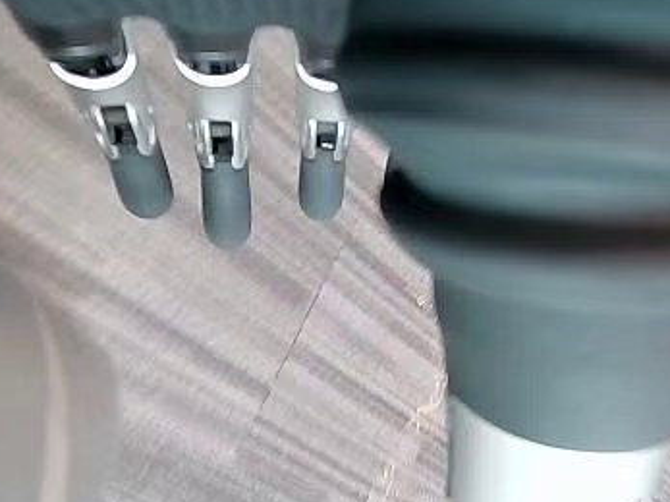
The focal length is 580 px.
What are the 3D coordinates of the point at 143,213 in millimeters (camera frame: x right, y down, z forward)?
(-59, -11, 183)

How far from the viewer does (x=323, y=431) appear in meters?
0.604

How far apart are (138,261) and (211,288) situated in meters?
0.073

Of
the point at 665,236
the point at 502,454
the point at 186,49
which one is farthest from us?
the point at 186,49

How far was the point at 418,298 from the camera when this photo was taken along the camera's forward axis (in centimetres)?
70.5

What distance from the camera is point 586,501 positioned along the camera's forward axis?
0.090 metres

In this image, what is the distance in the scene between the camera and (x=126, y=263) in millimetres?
508

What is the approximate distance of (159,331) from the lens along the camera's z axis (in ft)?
1.693

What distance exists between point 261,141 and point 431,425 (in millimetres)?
384

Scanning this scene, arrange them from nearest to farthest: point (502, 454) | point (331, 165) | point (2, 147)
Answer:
1. point (502, 454)
2. point (331, 165)
3. point (2, 147)

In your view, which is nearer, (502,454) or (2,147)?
(502,454)

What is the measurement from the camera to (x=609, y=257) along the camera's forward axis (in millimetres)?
69

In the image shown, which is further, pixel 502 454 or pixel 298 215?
pixel 298 215

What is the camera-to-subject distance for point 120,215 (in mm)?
510

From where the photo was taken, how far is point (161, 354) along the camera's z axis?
0.514 meters

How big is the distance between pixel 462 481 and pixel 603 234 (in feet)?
0.176

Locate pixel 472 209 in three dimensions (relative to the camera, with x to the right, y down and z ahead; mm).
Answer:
(16, -5, 72)

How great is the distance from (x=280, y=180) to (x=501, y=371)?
1.787 ft

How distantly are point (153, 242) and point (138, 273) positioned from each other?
1.24 inches

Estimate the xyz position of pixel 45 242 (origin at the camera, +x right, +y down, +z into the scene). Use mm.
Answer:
(-233, -6, 470)

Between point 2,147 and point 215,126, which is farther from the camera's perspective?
point 2,147

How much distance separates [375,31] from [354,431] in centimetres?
60.2

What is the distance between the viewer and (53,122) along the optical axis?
0.489 metres
